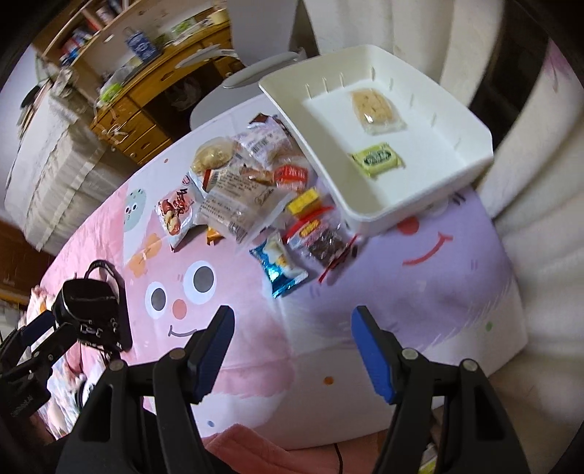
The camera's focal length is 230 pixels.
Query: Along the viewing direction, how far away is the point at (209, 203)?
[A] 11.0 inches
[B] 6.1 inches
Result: A
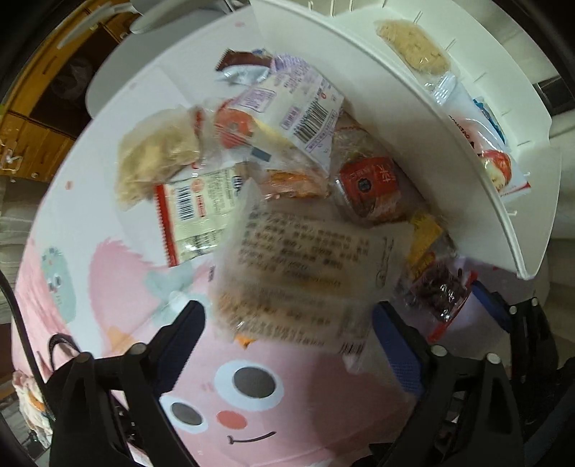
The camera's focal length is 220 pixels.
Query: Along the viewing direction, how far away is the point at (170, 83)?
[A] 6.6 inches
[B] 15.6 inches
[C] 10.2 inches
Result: A
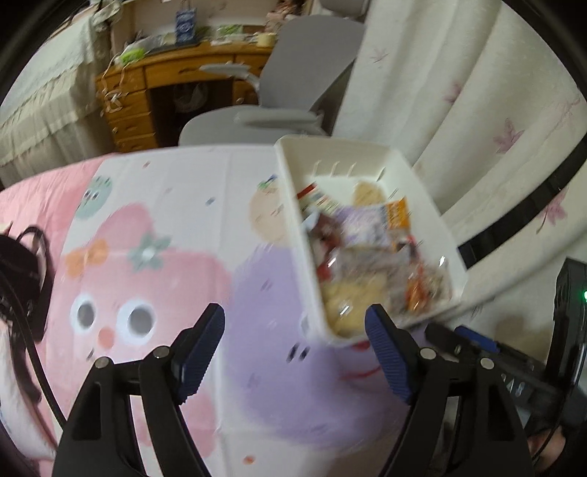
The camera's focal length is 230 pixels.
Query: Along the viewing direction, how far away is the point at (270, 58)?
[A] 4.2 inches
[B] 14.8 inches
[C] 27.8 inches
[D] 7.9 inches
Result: C
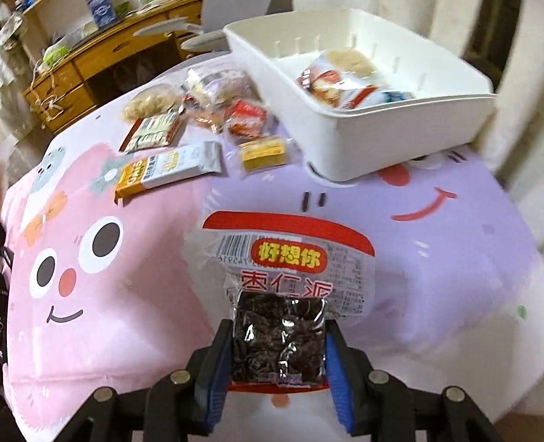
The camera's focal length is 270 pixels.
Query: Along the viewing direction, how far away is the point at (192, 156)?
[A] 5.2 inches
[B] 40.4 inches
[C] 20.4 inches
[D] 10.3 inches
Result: D
